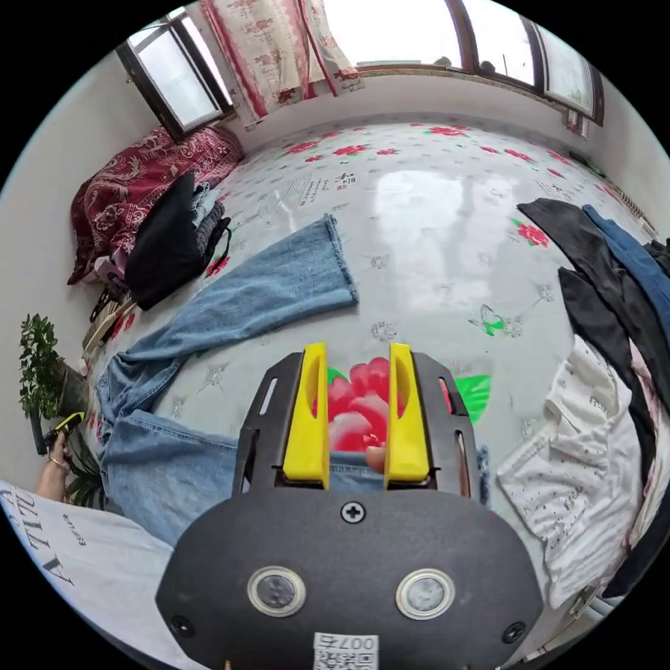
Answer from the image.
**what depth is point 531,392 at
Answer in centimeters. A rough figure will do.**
About 20 centimeters.

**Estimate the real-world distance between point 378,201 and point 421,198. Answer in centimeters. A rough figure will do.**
Somewhere around 11 centimeters.

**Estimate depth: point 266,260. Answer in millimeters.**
Looks like 433 millimeters.

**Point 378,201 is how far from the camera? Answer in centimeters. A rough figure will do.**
Point 378,201 sits about 46 centimeters away.

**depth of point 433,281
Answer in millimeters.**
Somewhere near 318 millimeters.

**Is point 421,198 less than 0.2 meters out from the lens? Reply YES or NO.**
NO.

